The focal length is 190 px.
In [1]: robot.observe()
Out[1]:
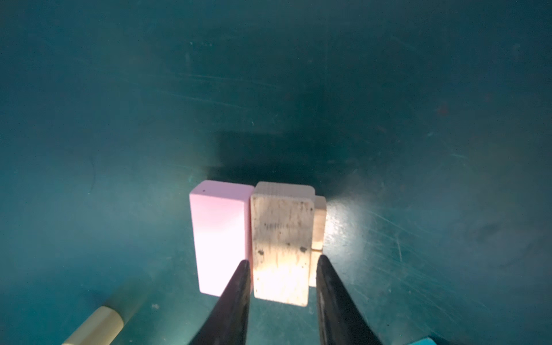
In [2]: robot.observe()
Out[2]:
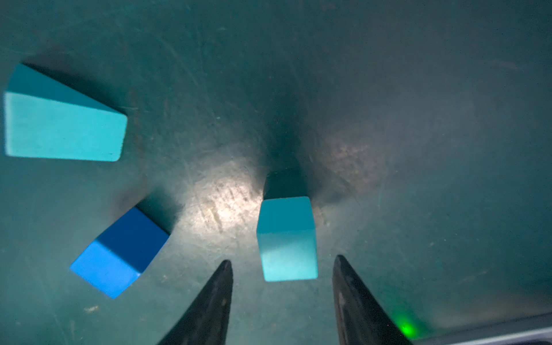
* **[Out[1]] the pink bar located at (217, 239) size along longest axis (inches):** 2.4
